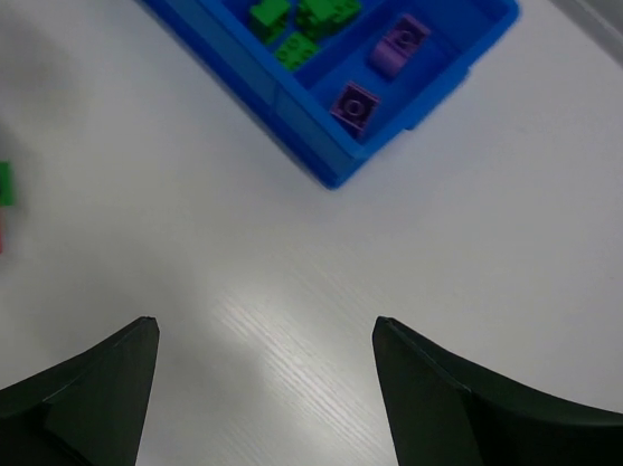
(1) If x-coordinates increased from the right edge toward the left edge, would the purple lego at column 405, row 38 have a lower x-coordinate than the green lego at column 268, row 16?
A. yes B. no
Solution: A
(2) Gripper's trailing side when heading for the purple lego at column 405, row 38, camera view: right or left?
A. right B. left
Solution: B
